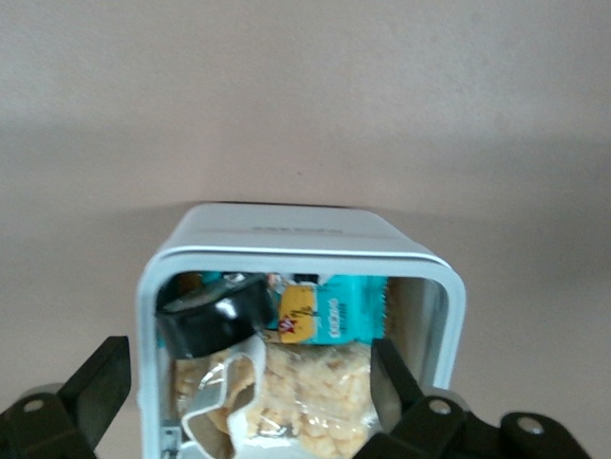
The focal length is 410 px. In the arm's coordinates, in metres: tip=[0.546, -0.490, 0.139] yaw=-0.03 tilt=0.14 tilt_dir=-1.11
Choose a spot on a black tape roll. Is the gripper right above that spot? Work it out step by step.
Black tape roll: pixel (201, 322)
Going straight down, the gripper lands at: (250, 335)
Offset right in the image ≈ -0.020 m
Offset up in the image ≈ 0.012 m
Image right, in the arm's axes = (cos(yaw), sin(yaw)) = (cos(-0.03), sin(-0.03)) = (1.000, -0.030)
Image up, in the arm's axes = (-sin(yaw), cos(yaw)) = (0.030, 1.000)
Move = offset right × image right + offset up × image up = -0.020 × (1.000, -0.030) + 0.012 × (0.030, 1.000) = (-0.020, 0.013) m
Target = tip + move = (0.546, -0.490) + (-0.020, 0.013) = (0.526, -0.477) m
Distance to move = √((-0.020)² + 0.013²) = 0.024 m
Lined up (within 0.02 m)? 0.024 ≥ 0.02, so no
